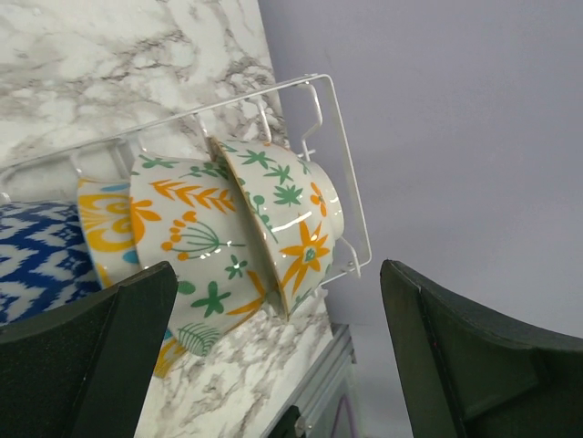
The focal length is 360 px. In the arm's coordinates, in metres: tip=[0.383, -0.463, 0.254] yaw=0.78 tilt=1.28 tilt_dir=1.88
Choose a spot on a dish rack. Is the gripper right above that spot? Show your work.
Dish rack: at (53, 172)
Spot straight below the gripper: (225, 269)
Offset right in the picture ≈ 0.002 m
Offset up in the picture ≈ 0.080 m
Picture right, in the arm's axes = (cos(yaw), sin(yaw)) = (cos(0.78), sin(0.78)) = (0.711, 0.703)
Picture up, in the arm's axes = (-sin(yaw), cos(yaw)) = (-0.703, 0.711)
Move = offset right * picture right + offset up * picture up = 0.002 * (0.711, 0.703) + 0.080 * (-0.703, 0.711) = (-0.055, 0.058) m
Target = tip + move = (0.383, -0.463) + (-0.055, 0.058) = (0.328, -0.405) m
Length of the move = sqrt((-0.055)^2 + 0.058^2) = 0.080 m
Lined up (within 0.02 m)? 0.080 >= 0.02, so no
